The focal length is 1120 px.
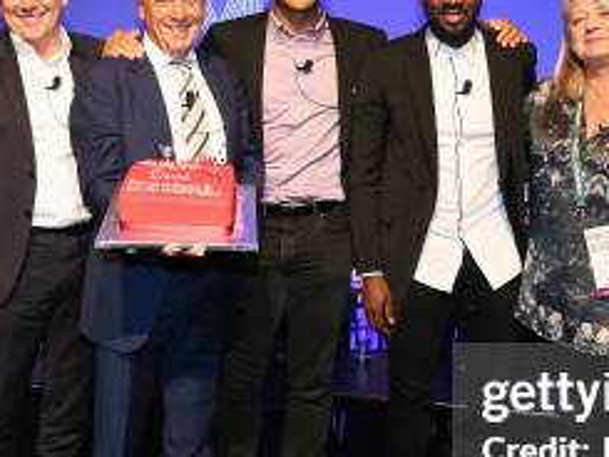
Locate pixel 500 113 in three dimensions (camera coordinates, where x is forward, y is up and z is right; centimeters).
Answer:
(285, 29, 50)

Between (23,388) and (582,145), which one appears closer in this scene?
(582,145)

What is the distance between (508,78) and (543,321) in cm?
65

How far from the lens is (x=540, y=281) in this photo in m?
2.68

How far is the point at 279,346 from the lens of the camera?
475cm

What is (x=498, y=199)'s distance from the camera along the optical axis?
283cm

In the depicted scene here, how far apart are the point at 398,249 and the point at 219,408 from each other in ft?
2.91

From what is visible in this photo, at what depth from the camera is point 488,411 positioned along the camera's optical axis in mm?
3000

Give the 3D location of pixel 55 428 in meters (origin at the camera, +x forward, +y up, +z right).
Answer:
(3.13, -0.56, -0.70)

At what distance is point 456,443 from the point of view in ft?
10.4

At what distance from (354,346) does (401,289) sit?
6.68ft

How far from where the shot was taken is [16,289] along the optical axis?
2949 mm

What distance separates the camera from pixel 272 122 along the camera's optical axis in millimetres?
3126

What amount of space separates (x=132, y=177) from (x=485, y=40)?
1078mm

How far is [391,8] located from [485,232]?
2285 mm

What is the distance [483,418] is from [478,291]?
1.41 feet

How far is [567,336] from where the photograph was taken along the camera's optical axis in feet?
8.57

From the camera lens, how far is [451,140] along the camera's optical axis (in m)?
2.84

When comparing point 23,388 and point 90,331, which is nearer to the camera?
point 90,331

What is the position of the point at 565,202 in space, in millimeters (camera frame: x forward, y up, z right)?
(2609, 61, 612)
